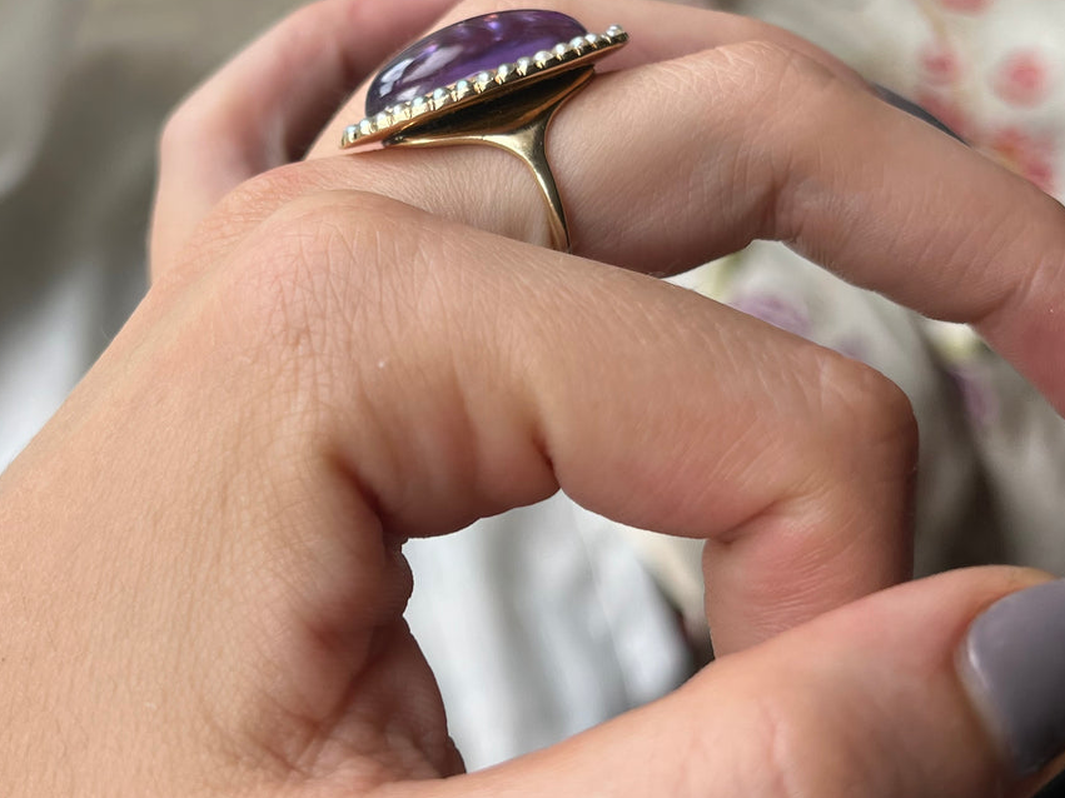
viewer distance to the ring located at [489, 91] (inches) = 5.0
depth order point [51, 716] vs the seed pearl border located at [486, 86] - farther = seed pearl border located at [486, 86]
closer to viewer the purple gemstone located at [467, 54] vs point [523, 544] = purple gemstone located at [467, 54]
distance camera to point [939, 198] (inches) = 5.1
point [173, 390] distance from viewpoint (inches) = 4.3
